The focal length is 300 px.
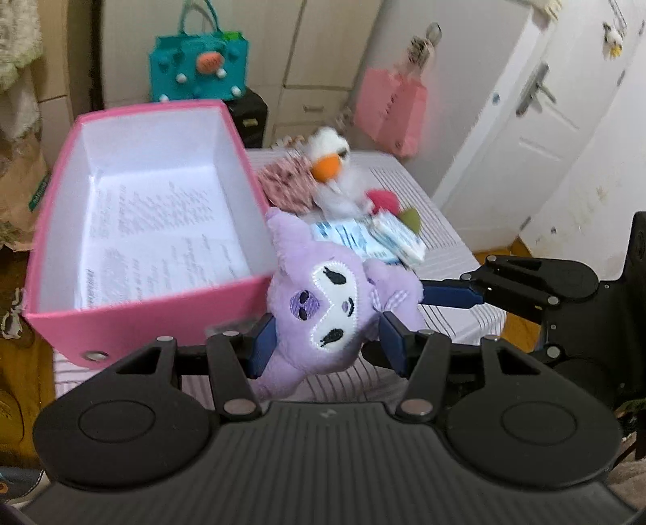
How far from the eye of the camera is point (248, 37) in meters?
0.857

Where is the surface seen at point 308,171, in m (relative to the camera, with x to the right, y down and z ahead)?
(-0.025, -0.112, 0.427)

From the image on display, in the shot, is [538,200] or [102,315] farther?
[538,200]

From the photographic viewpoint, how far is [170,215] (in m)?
0.345

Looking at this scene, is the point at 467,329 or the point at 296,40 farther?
the point at 296,40

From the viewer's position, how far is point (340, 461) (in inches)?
1.72

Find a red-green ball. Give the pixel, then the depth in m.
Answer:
(384, 200), 0.434 m

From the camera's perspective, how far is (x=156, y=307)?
17.0 cm

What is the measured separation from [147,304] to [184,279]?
0.137 meters

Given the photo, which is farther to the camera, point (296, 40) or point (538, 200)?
point (538, 200)

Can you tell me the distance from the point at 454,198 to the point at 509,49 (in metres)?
0.608

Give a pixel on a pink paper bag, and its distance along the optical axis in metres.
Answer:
(392, 109), 1.001 metres

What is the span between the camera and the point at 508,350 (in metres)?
0.081

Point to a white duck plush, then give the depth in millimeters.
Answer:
(331,158), 430 millimeters

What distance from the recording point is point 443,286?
0.625ft

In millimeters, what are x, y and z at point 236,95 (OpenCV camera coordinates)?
(-284, -486, 846)

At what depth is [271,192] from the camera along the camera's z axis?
1.287ft

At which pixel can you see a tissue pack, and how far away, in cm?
(398,238), 39.0 cm

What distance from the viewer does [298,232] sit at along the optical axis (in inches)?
6.51

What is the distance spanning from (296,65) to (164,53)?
1.915 ft

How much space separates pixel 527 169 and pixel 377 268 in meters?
1.307

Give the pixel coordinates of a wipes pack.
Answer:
(343, 238)

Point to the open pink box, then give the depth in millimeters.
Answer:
(141, 311), 166 millimeters
